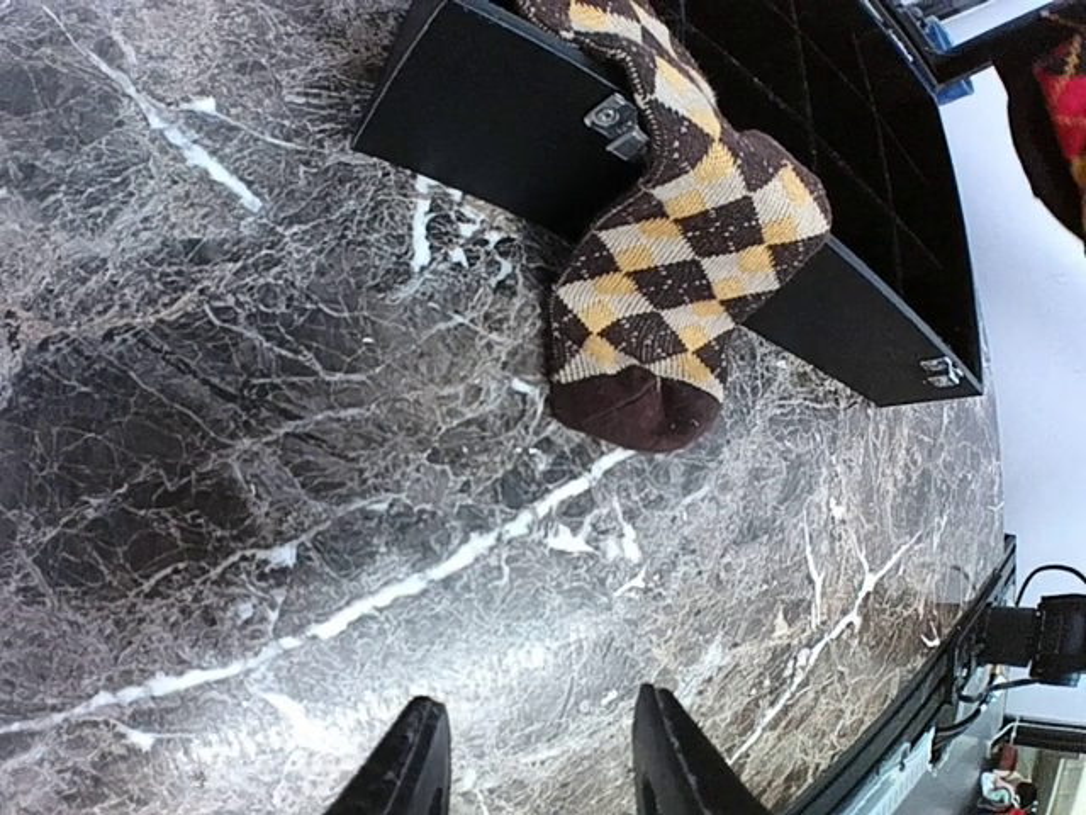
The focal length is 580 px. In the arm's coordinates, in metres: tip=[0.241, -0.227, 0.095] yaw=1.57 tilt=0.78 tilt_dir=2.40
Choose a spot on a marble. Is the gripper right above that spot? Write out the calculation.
Marble: at (299, 505)
Going straight down, the gripper lands at: (383, 621)
Gap right in the image: about -0.024 m
Gap up in the image: about 0.036 m
Image right, in the arm's axes = (cos(yaw), sin(yaw)) = (cos(1.57), sin(1.57)) = (0.001, 1.000)
Image up, in the arm's axes = (-sin(yaw), cos(yaw)) = (-1.000, 0.001)
Move = gap right * image right + gap up * image up = -0.024 * (0.001, 1.000) + 0.036 * (-1.000, 0.001) = (-0.036, -0.024) m
Target = tip + move = (0.241, -0.227) + (-0.036, -0.024) = (0.205, -0.251) m
Length of the move = sqrt((-0.036)^2 + (-0.024)^2) = 0.043 m
Lined up (within 0.02 m)? 0.043 >= 0.02, so no
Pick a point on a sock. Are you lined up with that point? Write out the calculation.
Sock: at (722, 219)
Going straight down, the gripper lands at: (383, 621)
Gap right in the image: about 0.081 m
Gap up in the image: about 0.119 m
Image right, in the arm's axes = (cos(yaw), sin(yaw)) = (cos(1.57), sin(1.57)) = (0.001, 1.000)
Image up, in the arm's axes = (-sin(yaw), cos(yaw)) = (-1.000, 0.001)
Move = gap right * image right + gap up * image up = 0.081 * (0.001, 1.000) + 0.119 * (-1.000, 0.001) = (-0.119, 0.081) m
Target = tip + move = (0.241, -0.227) + (-0.119, 0.081) = (0.122, -0.146) m
Length of the move = sqrt((-0.119)^2 + 0.081^2) = 0.144 m
Lined up (within 0.02 m)? 0.144 >= 0.02, so no
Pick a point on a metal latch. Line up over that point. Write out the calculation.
Metal latch: at (613, 118)
Going straight down, the gripper lands at: (383, 621)
Gap right in the image: about 0.036 m
Gap up in the image: about 0.135 m
Image right, in the arm's axes = (cos(yaw), sin(yaw)) = (cos(1.57), sin(1.57)) = (0.001, 1.000)
Image up, in the arm's axes = (-sin(yaw), cos(yaw)) = (-1.000, 0.001)
Move = gap right * image right + gap up * image up = 0.036 * (0.001, 1.000) + 0.135 * (-1.000, 0.001) = (-0.135, 0.036) m
Target = tip + move = (0.241, -0.227) + (-0.135, 0.036) = (0.106, -0.191) m
Length of the move = sqrt((-0.135)^2 + 0.036^2) = 0.140 m
Lined up to begin with (within 0.02 m)? 0.140 >= 0.02, so no
